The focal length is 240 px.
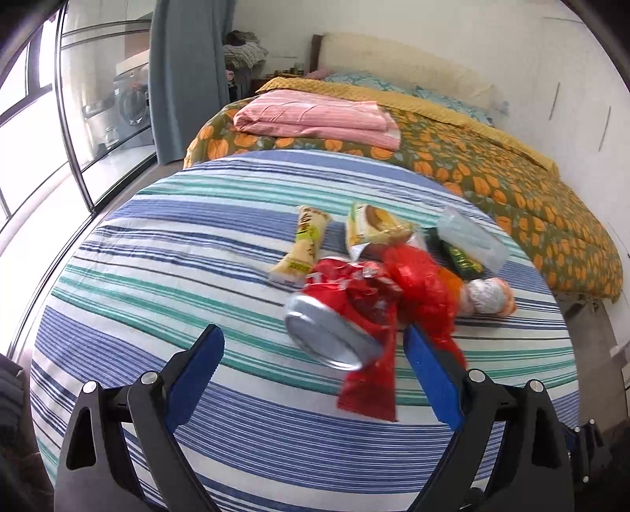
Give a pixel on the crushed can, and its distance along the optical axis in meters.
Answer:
(335,319), 0.102 meters

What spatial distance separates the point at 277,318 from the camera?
0.601 feet

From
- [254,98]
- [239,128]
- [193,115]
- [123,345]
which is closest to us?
[123,345]

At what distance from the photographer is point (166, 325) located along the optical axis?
0.16 metres

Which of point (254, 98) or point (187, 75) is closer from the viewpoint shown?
point (254, 98)

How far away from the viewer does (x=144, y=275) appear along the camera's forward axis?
7.65 inches

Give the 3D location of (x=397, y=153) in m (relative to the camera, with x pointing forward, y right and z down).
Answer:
(0.433, 0.168, -0.224)

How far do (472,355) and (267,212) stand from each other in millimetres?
263

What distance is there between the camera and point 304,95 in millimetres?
527

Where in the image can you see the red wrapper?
[372,384]

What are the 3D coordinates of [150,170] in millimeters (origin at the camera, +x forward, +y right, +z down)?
(1346, -1185, -672)

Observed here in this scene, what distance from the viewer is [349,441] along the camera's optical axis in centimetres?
12.3

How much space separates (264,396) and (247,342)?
0.140 feet

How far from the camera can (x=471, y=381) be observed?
2.50 inches

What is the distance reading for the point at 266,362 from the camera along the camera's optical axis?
158mm

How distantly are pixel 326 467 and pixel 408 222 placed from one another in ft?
0.71

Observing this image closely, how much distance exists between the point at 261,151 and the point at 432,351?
42.9 cm

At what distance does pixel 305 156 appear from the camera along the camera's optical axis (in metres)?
0.40

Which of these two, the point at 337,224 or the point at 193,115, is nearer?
the point at 337,224
